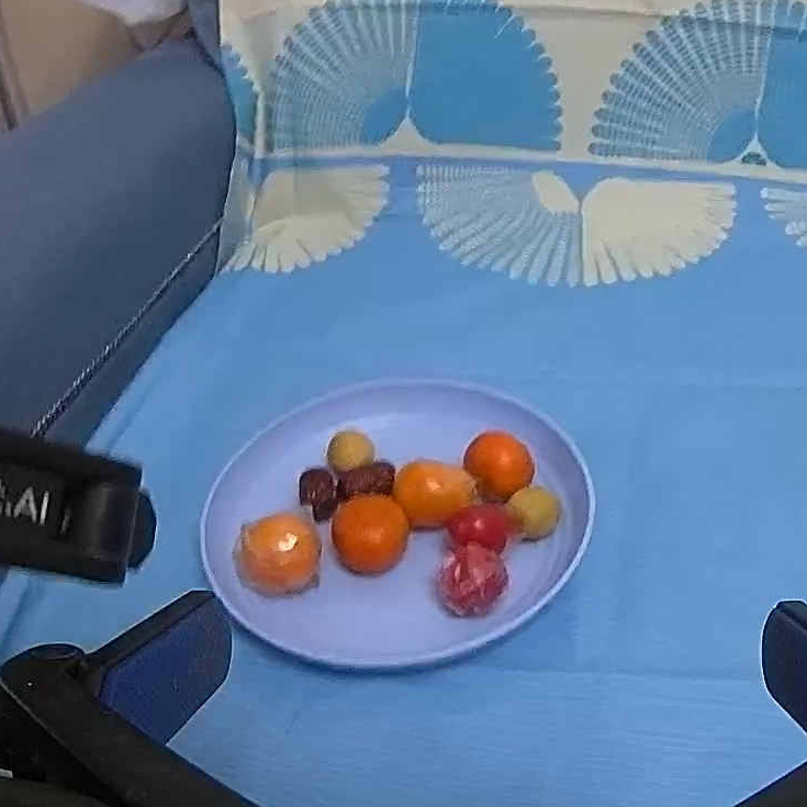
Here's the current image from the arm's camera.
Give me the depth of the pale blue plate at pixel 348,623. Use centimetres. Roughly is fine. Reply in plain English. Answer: From where the picture was taken, the pale blue plate at pixel 348,623 is about 37 centimetres away.
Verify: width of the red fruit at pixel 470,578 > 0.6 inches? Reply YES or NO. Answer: YES
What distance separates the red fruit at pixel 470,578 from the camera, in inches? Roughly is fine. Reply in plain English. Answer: From the viewpoint of this photo, the red fruit at pixel 470,578 is 14 inches away.
